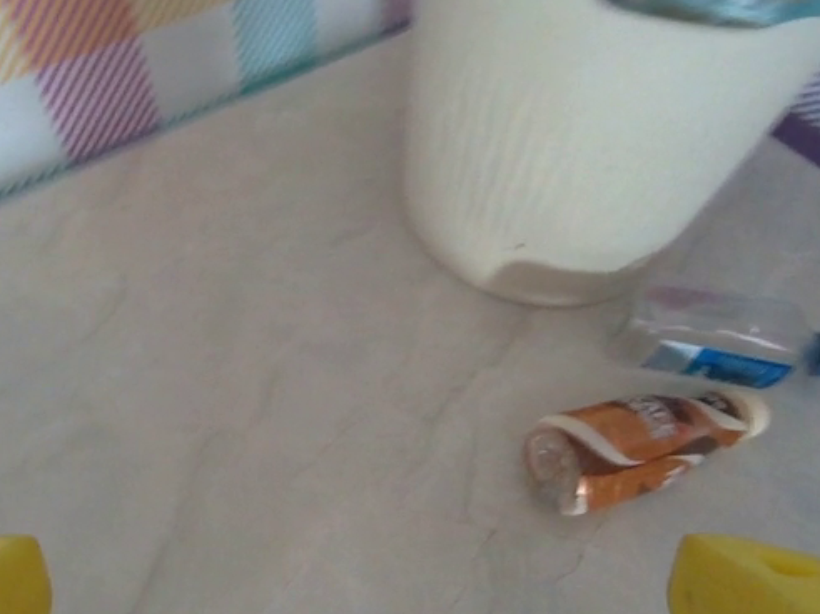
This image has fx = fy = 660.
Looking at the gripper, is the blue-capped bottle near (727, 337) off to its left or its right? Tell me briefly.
My answer: right.
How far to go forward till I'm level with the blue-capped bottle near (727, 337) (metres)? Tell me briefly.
Still 0.319 meters.
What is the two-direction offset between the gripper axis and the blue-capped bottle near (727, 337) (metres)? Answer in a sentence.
Move 0.251 meters to the right and 0.128 meters down.
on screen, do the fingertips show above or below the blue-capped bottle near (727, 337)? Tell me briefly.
The fingertips appear below the blue-capped bottle near (727, 337) in the image.
